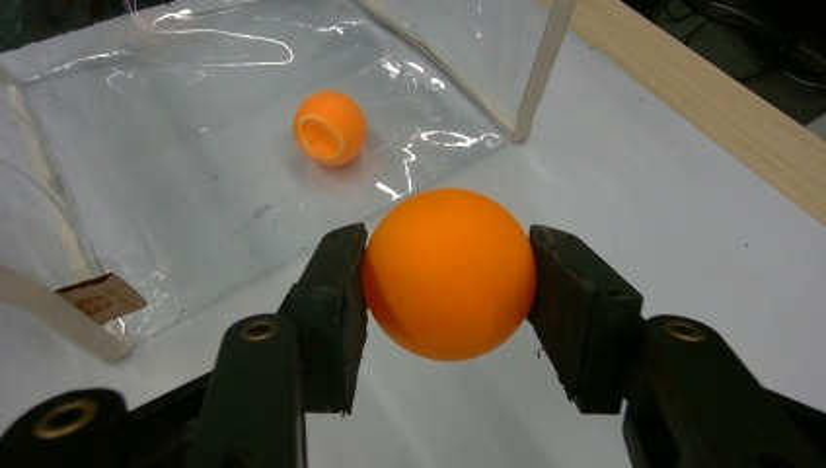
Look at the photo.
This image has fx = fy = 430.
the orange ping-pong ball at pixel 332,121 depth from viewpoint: 215 mm
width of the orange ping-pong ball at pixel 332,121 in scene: 39 mm
